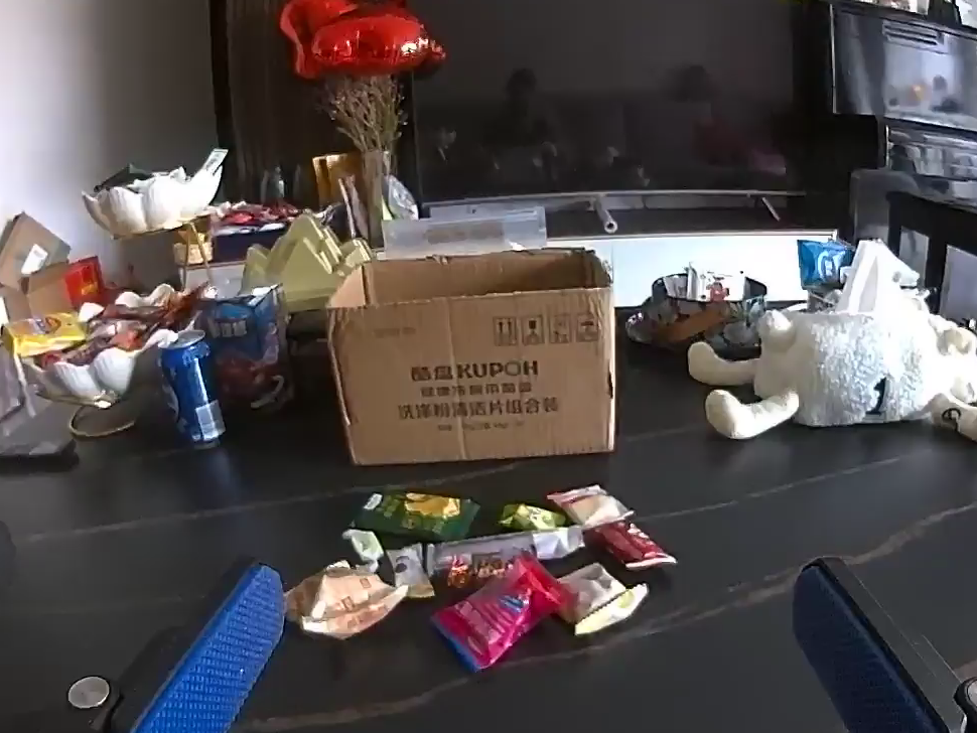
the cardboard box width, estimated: 235 millimetres
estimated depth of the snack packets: 398 millimetres
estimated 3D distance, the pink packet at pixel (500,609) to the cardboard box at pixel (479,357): 217 millimetres
